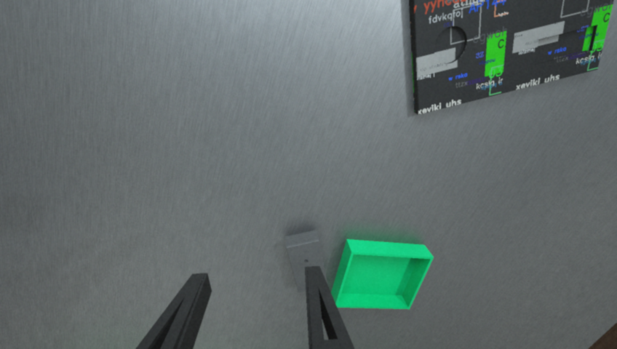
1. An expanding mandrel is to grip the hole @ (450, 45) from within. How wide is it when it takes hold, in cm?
About 2.7cm
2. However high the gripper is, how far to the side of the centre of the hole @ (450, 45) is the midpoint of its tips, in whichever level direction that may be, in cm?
About 16.6cm
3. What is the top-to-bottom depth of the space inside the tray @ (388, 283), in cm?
About 1.8cm
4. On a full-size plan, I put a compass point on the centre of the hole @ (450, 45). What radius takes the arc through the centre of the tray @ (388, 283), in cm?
About 24.2cm
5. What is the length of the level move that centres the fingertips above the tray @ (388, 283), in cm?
About 20.7cm
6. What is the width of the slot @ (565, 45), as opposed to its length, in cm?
About 2.0cm
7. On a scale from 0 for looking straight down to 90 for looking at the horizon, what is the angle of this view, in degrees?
About 27°
